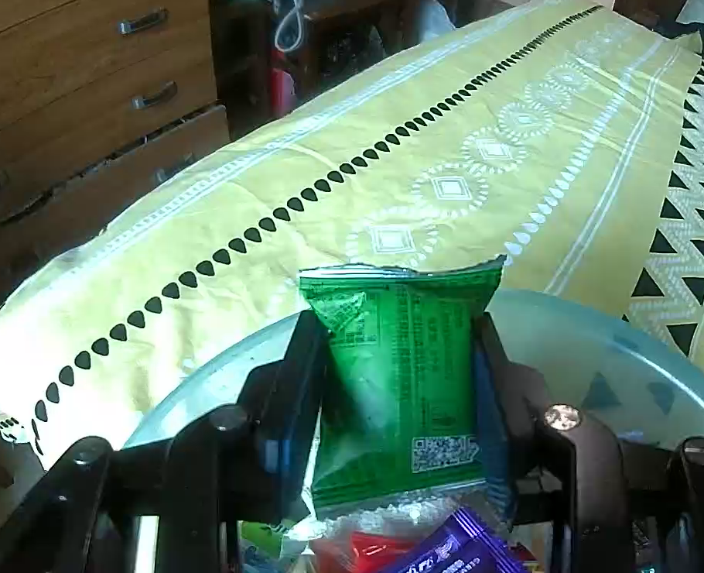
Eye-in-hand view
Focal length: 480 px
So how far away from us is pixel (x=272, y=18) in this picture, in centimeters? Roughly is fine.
102
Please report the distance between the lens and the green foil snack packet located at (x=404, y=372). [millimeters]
99
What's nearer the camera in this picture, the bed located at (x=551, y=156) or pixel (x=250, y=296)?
pixel (x=250, y=296)
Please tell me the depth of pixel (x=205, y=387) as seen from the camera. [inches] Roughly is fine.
8
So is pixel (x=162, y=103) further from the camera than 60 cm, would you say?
Yes.
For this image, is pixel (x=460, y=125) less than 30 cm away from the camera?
No.
